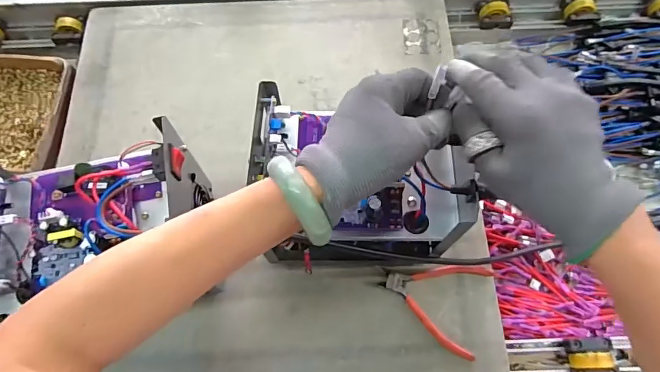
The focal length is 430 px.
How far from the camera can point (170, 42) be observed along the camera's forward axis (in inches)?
26.81

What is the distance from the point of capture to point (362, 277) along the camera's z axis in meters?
0.544

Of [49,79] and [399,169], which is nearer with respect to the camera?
[399,169]

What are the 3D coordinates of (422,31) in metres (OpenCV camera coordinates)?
(0.149, -0.250, 0.690)

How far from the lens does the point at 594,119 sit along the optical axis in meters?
0.288

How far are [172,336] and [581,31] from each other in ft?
2.613

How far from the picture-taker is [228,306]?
530 millimetres

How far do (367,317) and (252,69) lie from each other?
408mm

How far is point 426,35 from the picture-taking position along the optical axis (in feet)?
2.255

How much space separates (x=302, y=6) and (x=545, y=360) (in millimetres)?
637

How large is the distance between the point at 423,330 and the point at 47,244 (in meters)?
0.424

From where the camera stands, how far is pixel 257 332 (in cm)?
53.1

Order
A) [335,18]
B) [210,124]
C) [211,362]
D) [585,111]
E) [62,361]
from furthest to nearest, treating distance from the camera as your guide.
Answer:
[335,18] → [210,124] → [211,362] → [585,111] → [62,361]

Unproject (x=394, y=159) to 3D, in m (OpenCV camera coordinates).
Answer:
(0.044, -0.018, 0.288)

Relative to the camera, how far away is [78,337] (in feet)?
0.822

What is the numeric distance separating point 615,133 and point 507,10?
0.265m

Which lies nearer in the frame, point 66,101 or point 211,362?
point 211,362

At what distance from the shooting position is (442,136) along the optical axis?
31.8 cm

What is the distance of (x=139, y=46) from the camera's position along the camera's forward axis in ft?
2.227

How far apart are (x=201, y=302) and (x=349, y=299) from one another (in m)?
0.183

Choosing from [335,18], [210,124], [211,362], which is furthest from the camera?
[335,18]

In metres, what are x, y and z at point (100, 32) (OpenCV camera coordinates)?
(-0.376, -0.252, 0.692)

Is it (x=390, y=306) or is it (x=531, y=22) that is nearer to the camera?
(x=390, y=306)
